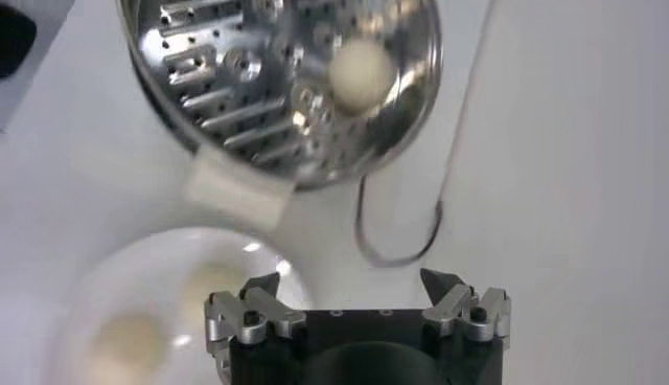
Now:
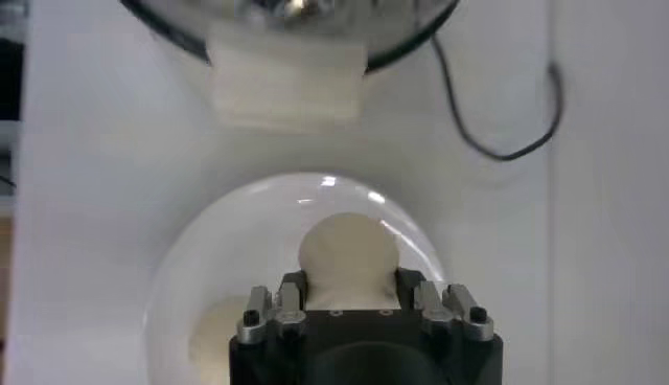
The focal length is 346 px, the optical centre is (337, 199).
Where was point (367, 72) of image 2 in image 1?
[296, 193]
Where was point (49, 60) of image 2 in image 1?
[56, 80]
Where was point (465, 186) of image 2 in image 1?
[353, 273]
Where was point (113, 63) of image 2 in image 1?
[110, 99]
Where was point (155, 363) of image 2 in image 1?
[52, 355]
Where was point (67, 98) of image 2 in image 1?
[59, 114]
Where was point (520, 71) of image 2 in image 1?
[416, 200]
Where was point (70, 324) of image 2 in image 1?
out of view
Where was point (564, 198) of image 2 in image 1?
[422, 300]
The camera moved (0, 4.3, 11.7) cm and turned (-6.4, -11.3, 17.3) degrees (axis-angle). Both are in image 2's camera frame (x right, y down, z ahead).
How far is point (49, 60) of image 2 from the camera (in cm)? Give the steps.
Match in image 1: (56, 80)
Lens distortion: small
Corrected for the turn = (56, 80) rotated by (6.4, 11.3, -17.3) degrees = (124, 126)
Shift in x = 124 - 49 = 75 px
Pixels from centre = 124 - 337 = -213 px
Depth = (focal length × move right - pixels from centre × move ahead) / shift = (346 × 0 - (-213) × 11.7) / 75 = (0 - (-2492.1)) / 75 = 2492.1 / 75 = 33.2 cm
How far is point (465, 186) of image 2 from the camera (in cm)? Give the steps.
Match in image 1: (353, 273)
Lens distortion: small
Corrected for the turn = (353, 273) rotated by (6.4, 11.3, -17.3) degrees = (437, 217)
Shift in y = 217 - 186 = 31 px
Pixels from centre = 217 - 199 = 18 px
Depth = (focal length × move down - pixels from centre × move ahead) / shift = (346 × 4.3 - 18 × 11.7) / 31 = (1487.8 - 210.6) / 31 = 1277.2 / 31 = 41.2 cm
